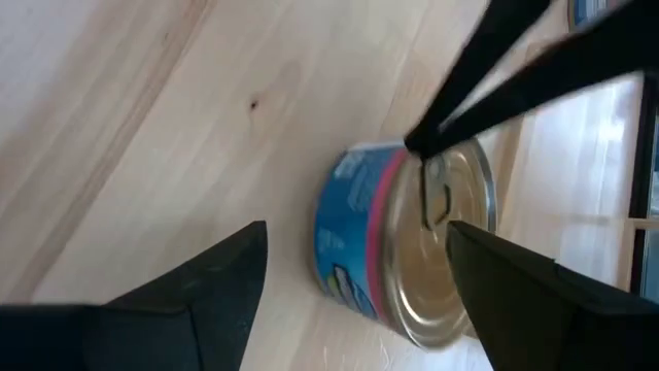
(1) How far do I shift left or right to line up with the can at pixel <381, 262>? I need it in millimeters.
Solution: Right by 7 mm
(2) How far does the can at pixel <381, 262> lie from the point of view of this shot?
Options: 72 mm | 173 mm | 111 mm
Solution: 111 mm
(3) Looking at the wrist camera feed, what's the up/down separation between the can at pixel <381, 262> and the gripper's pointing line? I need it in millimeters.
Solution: Down by 8 mm
